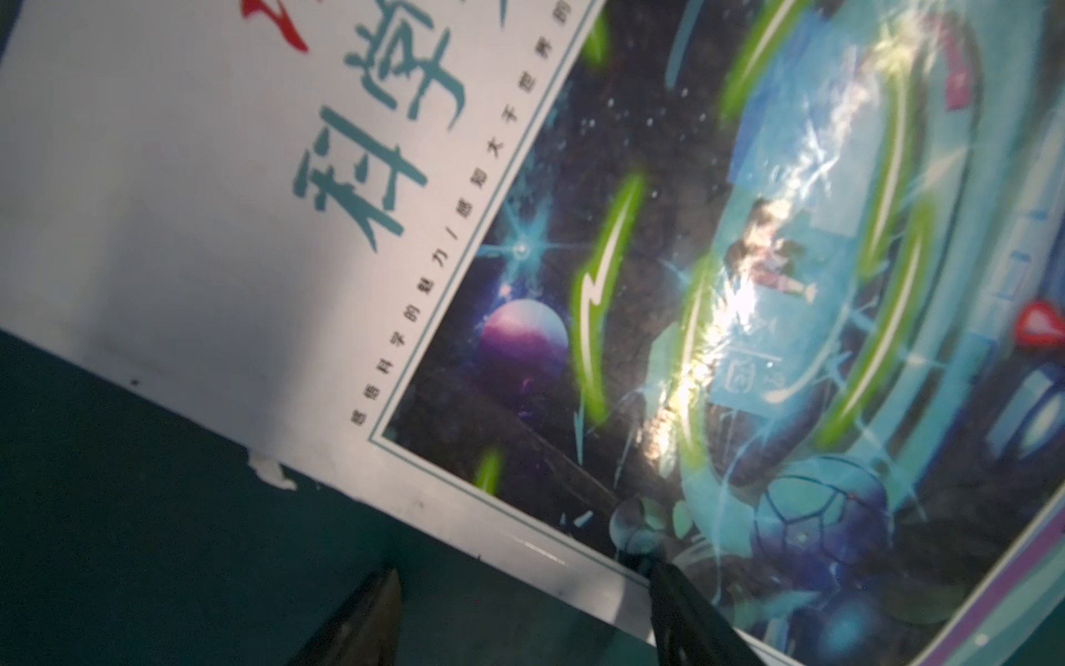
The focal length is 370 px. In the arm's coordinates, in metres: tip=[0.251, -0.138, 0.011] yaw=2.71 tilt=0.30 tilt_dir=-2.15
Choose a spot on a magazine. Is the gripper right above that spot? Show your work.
Magazine: pixel (173, 173)
Spot straight below the gripper: (527, 558)
Offset right in the image ~ -0.068 m
Offset up in the image ~ 0.085 m
Image right, in the arm's axes = (cos(yaw), sin(yaw)) = (cos(2.71), sin(2.71)) = (-0.908, 0.418)
Image up, in the arm's axes = (-sin(yaw), cos(yaw)) = (-0.418, -0.908)
Move = offset right * image right + offset up * image up = -0.068 * (-0.908, 0.418) + 0.085 * (-0.418, -0.908) = (0.026, -0.106) m
Goal = tip + move = (0.251, -0.138) + (0.026, -0.106) = (0.277, -0.244) m
Distance to move = sqrt(0.026**2 + (-0.106)**2) = 0.109 m
Lined up (within 0.02 m)? 0.109 >= 0.02, so no
